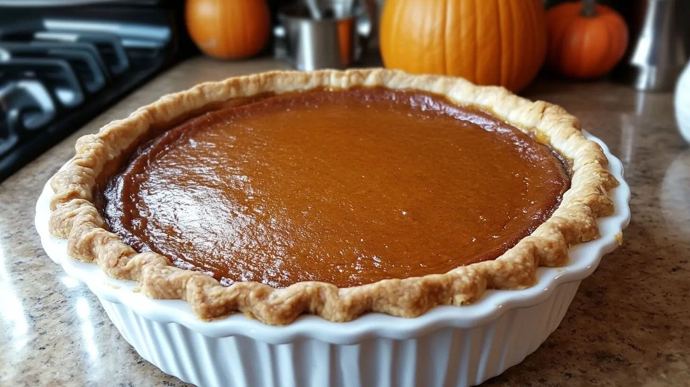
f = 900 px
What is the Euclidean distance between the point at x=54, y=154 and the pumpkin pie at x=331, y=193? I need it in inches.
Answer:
9 inches
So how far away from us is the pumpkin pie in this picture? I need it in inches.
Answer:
17 inches
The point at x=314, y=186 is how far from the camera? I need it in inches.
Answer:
17 inches
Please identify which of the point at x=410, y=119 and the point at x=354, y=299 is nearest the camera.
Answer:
the point at x=354, y=299
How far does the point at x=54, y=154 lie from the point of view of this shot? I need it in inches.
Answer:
22 inches
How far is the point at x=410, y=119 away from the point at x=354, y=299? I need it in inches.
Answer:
8 inches
